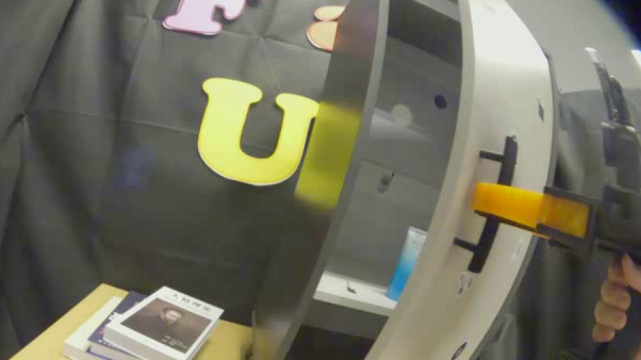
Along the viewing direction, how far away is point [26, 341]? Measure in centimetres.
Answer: 66.6 cm
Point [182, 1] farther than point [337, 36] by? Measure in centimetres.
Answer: 13.7 cm
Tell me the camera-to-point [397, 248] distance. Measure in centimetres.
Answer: 84.5 cm
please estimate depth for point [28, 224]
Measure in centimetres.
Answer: 69.6 cm
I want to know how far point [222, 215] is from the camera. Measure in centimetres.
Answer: 92.2 cm
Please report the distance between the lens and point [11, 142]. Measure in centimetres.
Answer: 64.9 cm
